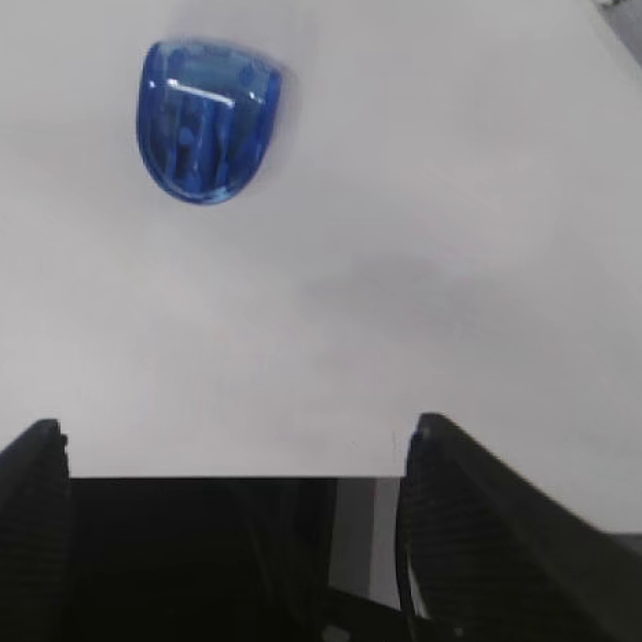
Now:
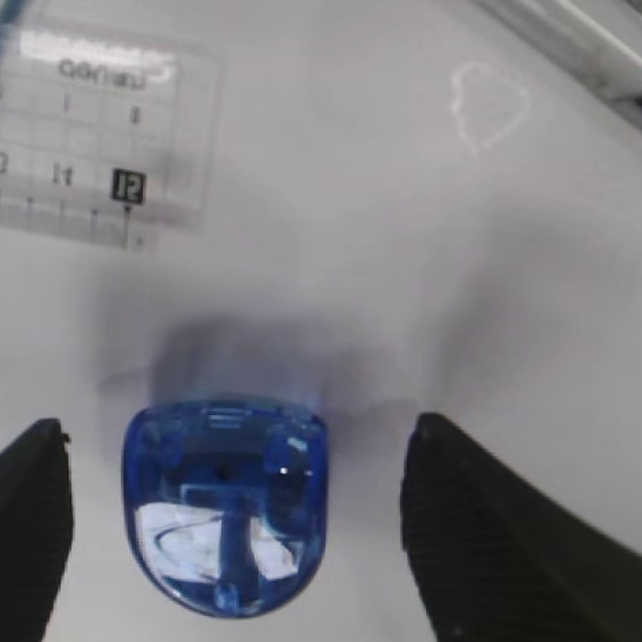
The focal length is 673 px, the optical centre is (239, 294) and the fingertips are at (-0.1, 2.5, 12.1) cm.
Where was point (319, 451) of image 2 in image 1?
[275, 87]
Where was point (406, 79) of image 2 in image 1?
out of view
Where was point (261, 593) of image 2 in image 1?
[218, 184]
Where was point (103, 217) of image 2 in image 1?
out of view
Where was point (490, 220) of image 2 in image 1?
out of view
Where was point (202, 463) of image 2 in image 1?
[196, 73]
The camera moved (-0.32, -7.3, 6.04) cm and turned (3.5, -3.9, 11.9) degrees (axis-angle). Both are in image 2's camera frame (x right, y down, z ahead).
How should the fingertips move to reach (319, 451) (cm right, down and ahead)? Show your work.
Same point in image 1: (275, 87)
Lens distortion: small
Without the rotation = (275, 87) rotated by (-3.5, 3.9, -11.9) degrees = (281, 123)
Parallax in y = 123 - 451 = -328 px
Pixels from centre = 123 - 294 = -171 px
Depth = (focal length * move down - pixels from centre * move ahead) / parallax = (673 * (-7.3) - (-171) * 6.04) / (-328) = (-4912.9 - (-1032.84)) / (-328) = -3880.06 / (-328) = 11.8 cm
Right of the camera = (x - centre x) * depth / focal length = (319 - 239) * 11.8 / 673 = 1.4 cm
Down from the camera = (y - centre y) * depth / focal length = (451 - 294) * 11.8 / 673 = 2.8 cm
Offset = (right, down, depth) - fingertips = (1.4, 2.8, 11.8) - (-0.1, 2.5, 12.1) = (1.5, 0.3, -0.3) cm
Between the fingers? yes
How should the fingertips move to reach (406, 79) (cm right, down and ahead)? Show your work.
Same point in image 1: out of view, so can't triangulate
Estimated depth ≈ 10.3 cm
Right of the camera = (x - centre x) * depth / focal length = (406 - 239) * 10.3 / 673 = 2.6 cm
Down from the camera = (y - centre y) * depth / focal length = (79 - 294) * 10.3 / 673 = -3.3 cm
Offset = (right, down, depth) - fingertips = (2.6, -3.3, 10.3) - (-0.1, 2.5, 12.1) = (2.7, -5.8, -1.8) cm
Between the fingers? no
